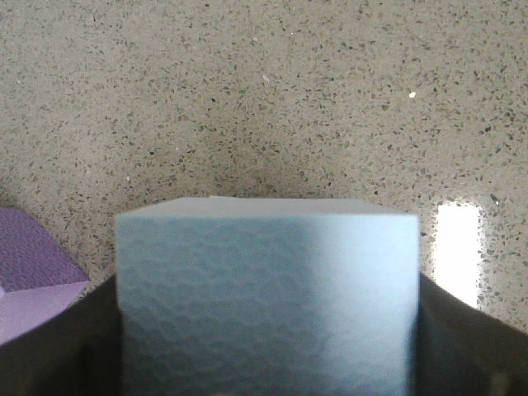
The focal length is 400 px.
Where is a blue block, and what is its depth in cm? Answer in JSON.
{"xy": [257, 296], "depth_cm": 7.9}
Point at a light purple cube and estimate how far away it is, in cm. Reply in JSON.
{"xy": [41, 280], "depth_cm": 19.1}
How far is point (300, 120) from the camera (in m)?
0.22
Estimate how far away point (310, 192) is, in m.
0.21
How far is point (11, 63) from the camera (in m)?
0.26
